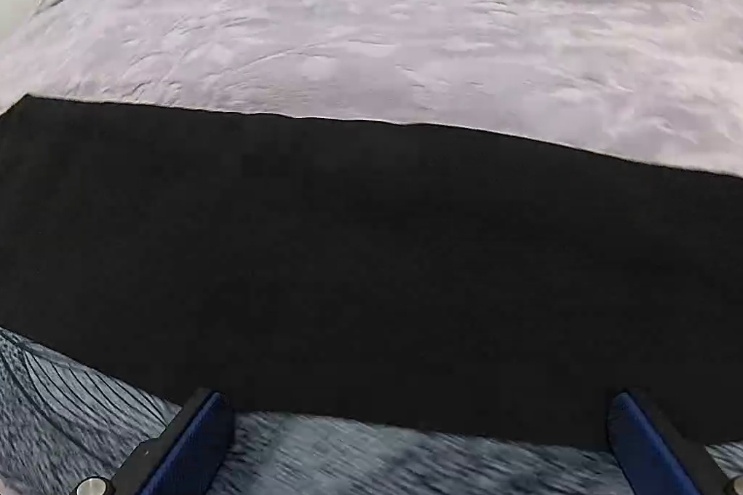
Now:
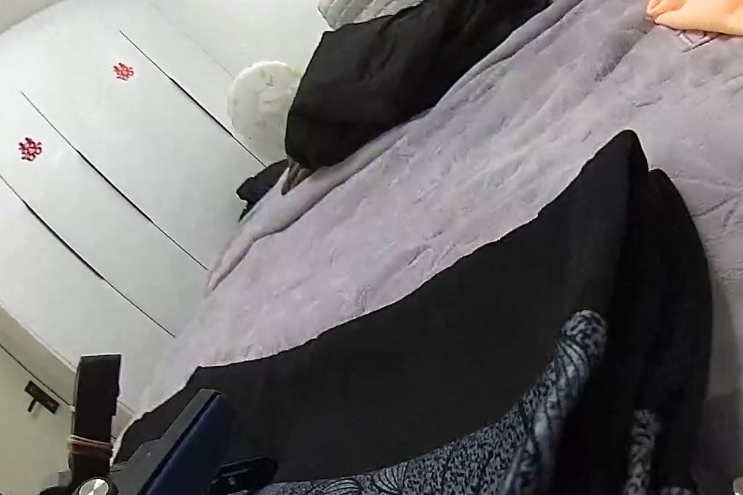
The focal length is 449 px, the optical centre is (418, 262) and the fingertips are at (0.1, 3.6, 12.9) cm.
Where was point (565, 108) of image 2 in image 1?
[710, 52]
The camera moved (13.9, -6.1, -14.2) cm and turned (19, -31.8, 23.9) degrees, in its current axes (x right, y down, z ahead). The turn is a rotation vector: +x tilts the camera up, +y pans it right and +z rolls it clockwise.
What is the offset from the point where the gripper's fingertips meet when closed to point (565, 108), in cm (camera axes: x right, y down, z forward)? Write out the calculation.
Same point in image 1: (710, 52)
Lens distortion: too large to triangulate
Estimated depth ≈ 30.1 cm
Right of the camera ≈ 10.6 cm
Down from the camera ≈ -11.2 cm
From the fingertips = (right, down, depth) - fingertips = (10.6, -11.2, 30.1) - (0.1, 3.6, 12.9) = (10.5, -14.8, 17.2) cm
If I closed now, would that point be between the fingertips? no
